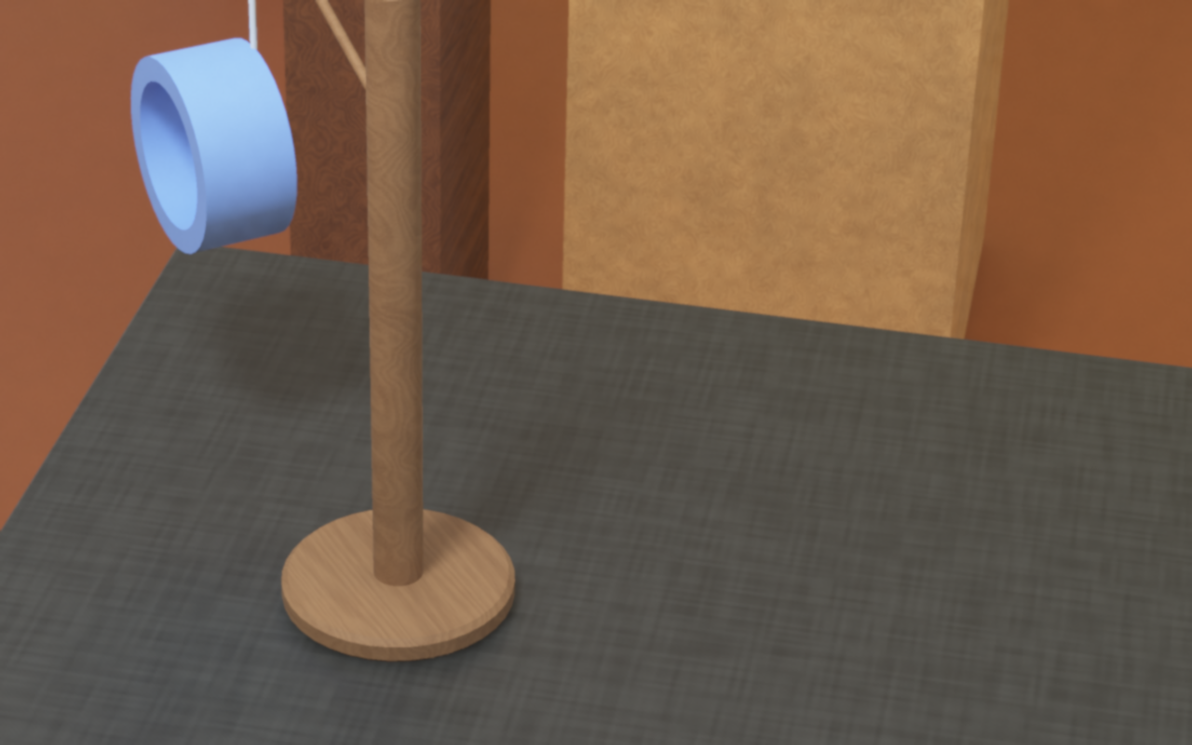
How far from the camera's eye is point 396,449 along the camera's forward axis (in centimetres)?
151.7

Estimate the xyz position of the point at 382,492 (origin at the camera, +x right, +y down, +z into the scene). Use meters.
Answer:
(-0.103, 0.058, 1.533)

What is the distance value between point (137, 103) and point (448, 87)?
3.701 ft

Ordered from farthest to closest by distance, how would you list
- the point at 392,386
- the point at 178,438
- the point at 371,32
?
1. the point at 178,438
2. the point at 392,386
3. the point at 371,32

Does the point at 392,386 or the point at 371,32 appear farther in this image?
the point at 392,386

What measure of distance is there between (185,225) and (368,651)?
242mm

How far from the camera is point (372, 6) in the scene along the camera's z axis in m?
1.395

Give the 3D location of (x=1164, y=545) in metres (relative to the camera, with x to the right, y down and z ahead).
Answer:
(0.292, 0.089, 1.631)

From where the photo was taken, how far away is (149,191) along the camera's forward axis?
1628 mm

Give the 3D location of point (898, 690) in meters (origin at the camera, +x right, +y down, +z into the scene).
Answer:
(0.145, 0.153, 1.524)

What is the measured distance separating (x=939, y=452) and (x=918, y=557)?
3.88 inches

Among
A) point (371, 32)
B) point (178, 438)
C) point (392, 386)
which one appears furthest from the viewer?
point (178, 438)

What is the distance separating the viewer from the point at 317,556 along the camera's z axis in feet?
5.184

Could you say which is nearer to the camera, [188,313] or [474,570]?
[474,570]

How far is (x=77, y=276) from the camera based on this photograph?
313.3 cm

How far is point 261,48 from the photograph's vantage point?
140.17 inches

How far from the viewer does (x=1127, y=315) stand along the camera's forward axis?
3.121m

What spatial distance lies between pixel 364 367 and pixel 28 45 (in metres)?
1.904

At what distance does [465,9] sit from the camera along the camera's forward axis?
9.044 feet

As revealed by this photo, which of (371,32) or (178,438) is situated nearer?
(371,32)

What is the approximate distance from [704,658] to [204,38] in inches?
85.01

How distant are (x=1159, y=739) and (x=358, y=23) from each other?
135.5cm

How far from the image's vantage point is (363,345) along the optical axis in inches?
69.86
